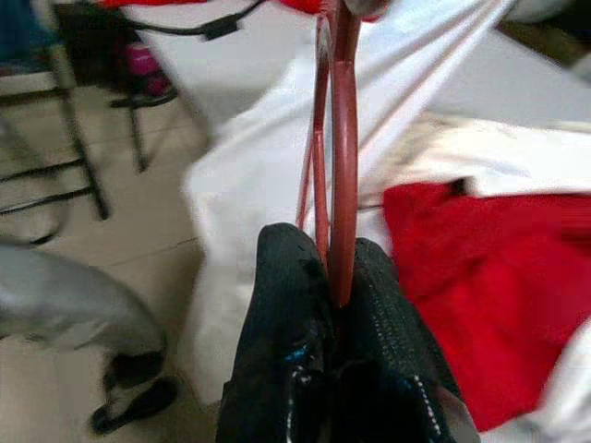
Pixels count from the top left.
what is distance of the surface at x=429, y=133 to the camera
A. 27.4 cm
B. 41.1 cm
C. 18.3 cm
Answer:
B. 41.1 cm
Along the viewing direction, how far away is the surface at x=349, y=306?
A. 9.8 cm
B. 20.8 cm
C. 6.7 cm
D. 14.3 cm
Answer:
C. 6.7 cm
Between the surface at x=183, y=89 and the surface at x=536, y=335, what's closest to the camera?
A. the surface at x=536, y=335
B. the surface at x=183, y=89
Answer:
A. the surface at x=536, y=335
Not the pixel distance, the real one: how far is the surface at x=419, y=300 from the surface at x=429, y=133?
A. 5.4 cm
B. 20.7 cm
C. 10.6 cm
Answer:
B. 20.7 cm
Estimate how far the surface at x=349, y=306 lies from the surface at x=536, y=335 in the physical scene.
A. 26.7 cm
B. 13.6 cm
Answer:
A. 26.7 cm
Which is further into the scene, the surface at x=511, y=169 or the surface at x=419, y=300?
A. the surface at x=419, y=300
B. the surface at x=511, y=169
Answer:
B. the surface at x=511, y=169
